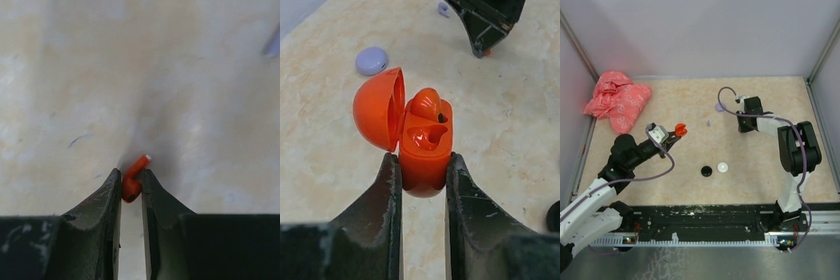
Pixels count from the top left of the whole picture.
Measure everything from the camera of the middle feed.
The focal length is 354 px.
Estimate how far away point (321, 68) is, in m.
0.572
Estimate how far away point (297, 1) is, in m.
0.652
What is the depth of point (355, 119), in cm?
13.0
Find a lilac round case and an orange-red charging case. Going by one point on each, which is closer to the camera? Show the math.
Lilac round case: pixel (371, 61), depth ≈ 52.8 cm
Orange-red charging case: pixel (424, 146), depth ≈ 13.1 cm
Comparison: 13.1 < 52.8
Answer: orange-red charging case
